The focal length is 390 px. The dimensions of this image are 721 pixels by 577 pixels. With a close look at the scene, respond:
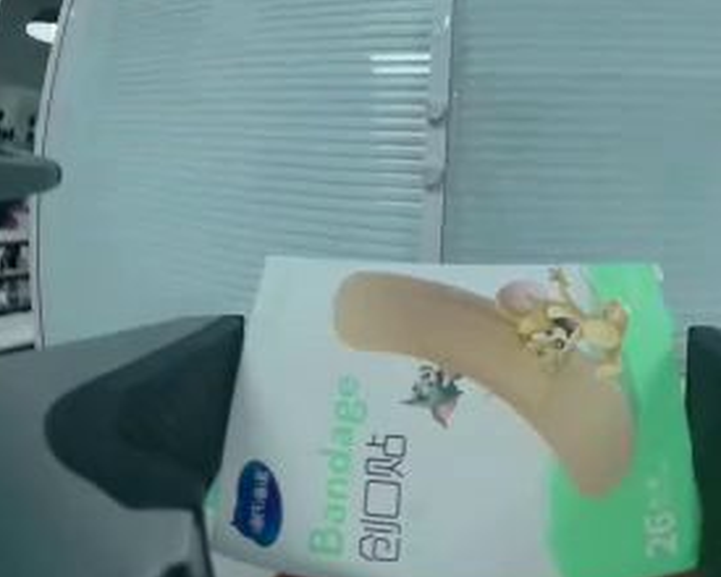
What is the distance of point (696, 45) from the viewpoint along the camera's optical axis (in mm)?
342

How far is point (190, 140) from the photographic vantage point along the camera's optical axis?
2.436ft

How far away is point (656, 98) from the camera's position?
0.390m

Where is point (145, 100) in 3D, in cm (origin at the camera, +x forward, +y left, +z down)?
(78.7, 49.2, -36.8)

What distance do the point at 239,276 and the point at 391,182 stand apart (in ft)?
1.083

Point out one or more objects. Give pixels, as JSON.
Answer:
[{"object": "bandage box", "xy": [454, 402]}]

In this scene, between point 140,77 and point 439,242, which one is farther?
point 140,77

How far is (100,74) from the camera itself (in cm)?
85.5

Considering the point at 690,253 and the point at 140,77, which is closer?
the point at 690,253

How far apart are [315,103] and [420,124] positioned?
191mm

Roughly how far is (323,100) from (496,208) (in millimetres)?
334

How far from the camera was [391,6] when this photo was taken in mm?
523

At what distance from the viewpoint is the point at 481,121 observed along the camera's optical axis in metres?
0.502

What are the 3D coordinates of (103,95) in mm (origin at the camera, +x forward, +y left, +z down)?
(856, 658, -410)

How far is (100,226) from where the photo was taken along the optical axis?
903 millimetres

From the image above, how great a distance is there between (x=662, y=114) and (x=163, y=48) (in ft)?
3.184

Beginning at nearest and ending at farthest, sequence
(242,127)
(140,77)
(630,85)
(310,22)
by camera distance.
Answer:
1. (630,85)
2. (310,22)
3. (242,127)
4. (140,77)

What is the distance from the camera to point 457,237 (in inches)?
21.84
